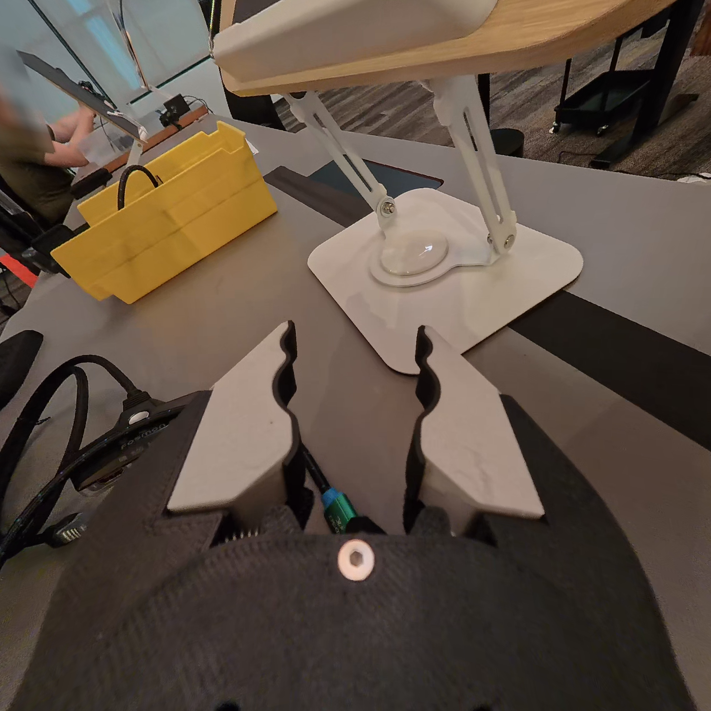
[INFO] nearest to cam (the white stand @ (442,284)|the yellow bin @ (173,227)): the white stand
[INFO] nearest to cam (the surface at (614,494)|the switch @ (127,434)): the surface at (614,494)
[INFO] nearest to cam (the surface at (444,12)|the surface at (354,512)): the surface at (444,12)
[INFO] nearest to cam (the surface at (531,218)|the surface at (79,478)): the surface at (79,478)
[INFO] the surface at (346,322) depth value: 10.5 inches
